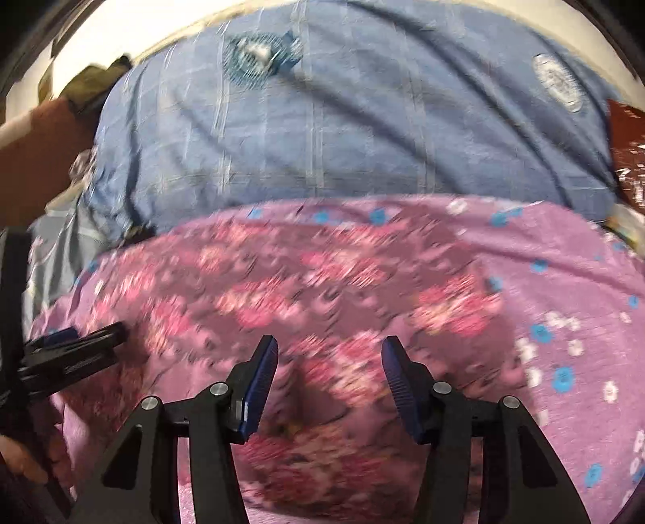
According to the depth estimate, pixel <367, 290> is 18.9 cm from the camera.
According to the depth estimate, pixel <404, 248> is 21.9 cm from the camera.
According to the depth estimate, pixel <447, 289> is 16.9 cm from the camera.
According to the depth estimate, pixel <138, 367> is 14.1 cm from the camera.
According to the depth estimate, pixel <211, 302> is 18.4 cm from the camera.
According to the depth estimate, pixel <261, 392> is 8.6 cm from the camera.
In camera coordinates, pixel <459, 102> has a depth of 24.4 cm.
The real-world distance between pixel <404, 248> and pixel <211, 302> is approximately 17.5 cm.
